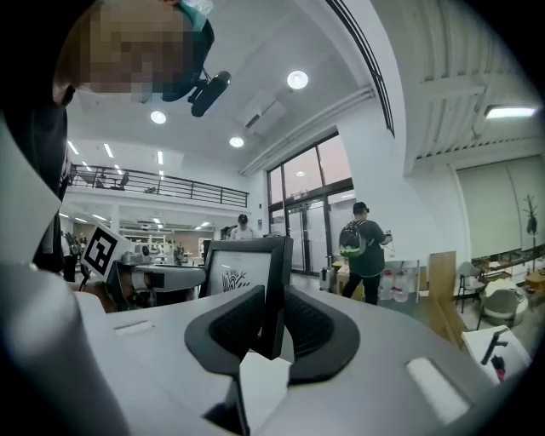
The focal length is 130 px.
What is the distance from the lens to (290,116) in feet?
12.358

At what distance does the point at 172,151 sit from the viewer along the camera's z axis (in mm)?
4186

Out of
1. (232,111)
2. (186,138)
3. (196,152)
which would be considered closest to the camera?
(232,111)

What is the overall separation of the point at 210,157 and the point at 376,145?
20.726 ft

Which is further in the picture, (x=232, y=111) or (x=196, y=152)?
(x=196, y=152)

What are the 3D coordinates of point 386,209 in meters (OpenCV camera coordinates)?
(2.414, -0.245, 2.252)

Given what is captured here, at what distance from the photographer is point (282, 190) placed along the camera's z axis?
16.376ft

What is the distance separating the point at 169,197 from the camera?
3625 mm

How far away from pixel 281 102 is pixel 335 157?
97.61 inches

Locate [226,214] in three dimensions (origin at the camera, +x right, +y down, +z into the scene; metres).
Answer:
(-1.960, -0.258, 5.150)

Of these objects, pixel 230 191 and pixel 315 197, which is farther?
pixel 230 191

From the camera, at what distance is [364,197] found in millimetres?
2616

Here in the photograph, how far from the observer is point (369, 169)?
2536 mm

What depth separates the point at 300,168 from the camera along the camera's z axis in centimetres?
449.3

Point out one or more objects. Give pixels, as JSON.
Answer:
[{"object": "backpack", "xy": [351, 240]}]

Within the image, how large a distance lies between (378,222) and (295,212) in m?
2.629

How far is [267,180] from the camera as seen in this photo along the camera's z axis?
5668 millimetres

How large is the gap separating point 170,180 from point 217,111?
3008mm
